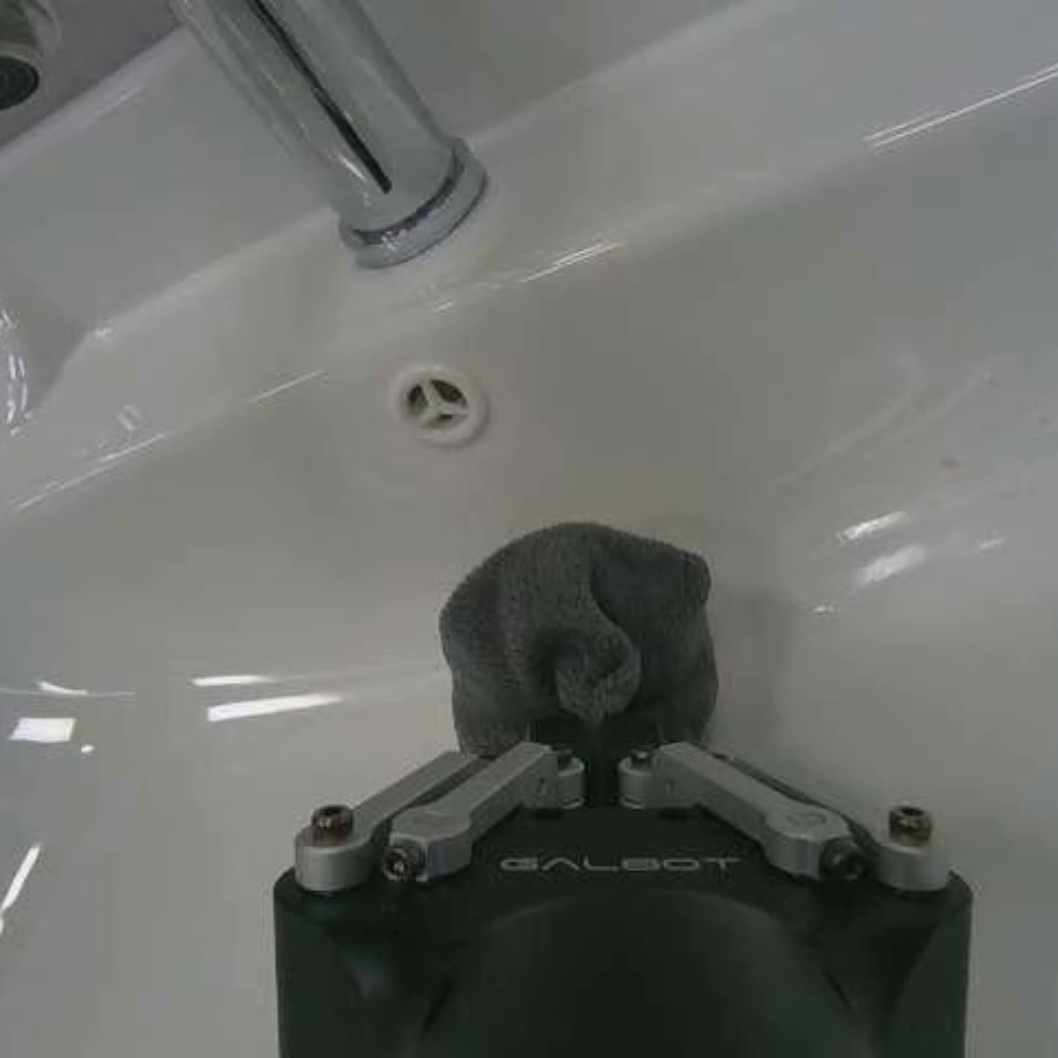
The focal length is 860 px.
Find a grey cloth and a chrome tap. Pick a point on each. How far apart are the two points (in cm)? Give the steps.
Grey cloth: at (580, 622), depth ≈ 18.1 cm
Chrome tap: at (309, 60), depth ≈ 22.4 cm
Difference across the image ≈ 15.9 cm
Depth difference = 22.4 - 18.1 = 4.3 cm
Distance = sqrt(difference across the image^2 + depth difference^2) = sqrt(15.9^2 + 4.3^2) = 16.5 cm
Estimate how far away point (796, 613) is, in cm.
25.3
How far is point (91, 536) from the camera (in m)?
0.300
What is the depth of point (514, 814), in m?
0.140
